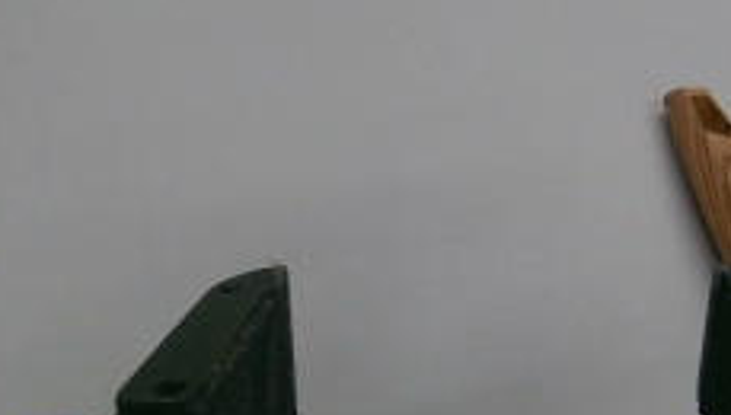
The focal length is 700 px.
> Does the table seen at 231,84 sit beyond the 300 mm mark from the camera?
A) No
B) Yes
A)
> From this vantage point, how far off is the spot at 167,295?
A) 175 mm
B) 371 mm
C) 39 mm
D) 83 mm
A)
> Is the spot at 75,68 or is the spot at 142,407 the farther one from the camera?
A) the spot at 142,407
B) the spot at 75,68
B)
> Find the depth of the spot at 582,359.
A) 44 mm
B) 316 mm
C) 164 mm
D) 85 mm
C)
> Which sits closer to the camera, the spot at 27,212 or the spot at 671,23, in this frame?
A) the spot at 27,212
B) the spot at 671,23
A)
